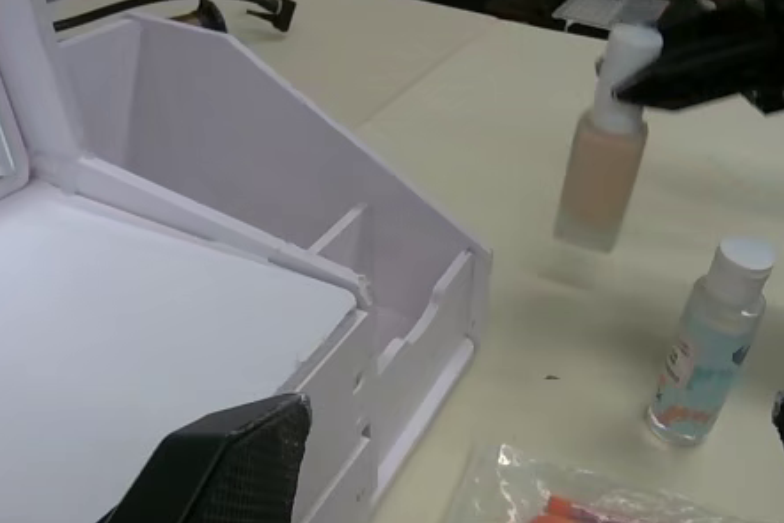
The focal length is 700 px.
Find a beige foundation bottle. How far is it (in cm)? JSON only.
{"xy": [609, 142], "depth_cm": 33.5}
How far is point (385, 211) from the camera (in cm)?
32.3
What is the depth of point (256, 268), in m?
0.211
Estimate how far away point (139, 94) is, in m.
0.323
